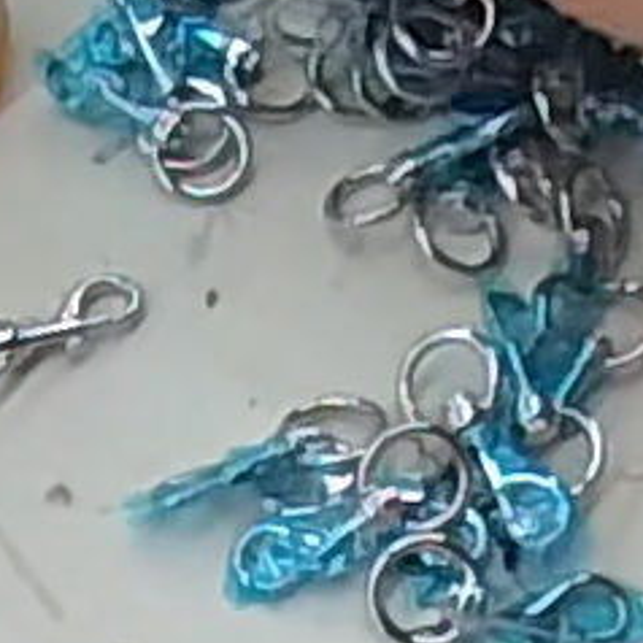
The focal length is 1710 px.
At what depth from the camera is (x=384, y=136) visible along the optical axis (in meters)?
0.403

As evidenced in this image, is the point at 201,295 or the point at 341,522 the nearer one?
the point at 341,522

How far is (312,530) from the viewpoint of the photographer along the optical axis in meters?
0.342

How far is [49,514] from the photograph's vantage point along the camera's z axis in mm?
353

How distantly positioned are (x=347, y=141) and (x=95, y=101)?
5.9 centimetres

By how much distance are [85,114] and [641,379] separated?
142mm

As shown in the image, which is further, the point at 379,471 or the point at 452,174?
the point at 452,174

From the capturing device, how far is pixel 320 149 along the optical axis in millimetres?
400

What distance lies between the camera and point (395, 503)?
1.125 feet

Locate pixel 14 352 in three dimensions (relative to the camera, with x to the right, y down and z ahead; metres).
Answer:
(-0.066, 0.007, 0.366)

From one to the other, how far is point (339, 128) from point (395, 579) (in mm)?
116

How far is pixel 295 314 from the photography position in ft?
1.242

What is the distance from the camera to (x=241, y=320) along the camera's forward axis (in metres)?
0.378

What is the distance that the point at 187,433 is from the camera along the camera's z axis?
0.363 meters

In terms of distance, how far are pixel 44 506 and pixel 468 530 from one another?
8.8cm

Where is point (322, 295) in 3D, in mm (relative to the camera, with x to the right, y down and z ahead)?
(0, -6, 381)

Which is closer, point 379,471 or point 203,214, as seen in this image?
point 379,471

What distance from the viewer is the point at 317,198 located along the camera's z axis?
39.3 centimetres

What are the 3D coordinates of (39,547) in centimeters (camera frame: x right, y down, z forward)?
(-5.8, 4.6, 34.8)

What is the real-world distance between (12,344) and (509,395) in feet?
0.349

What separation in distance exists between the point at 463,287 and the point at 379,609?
0.079m
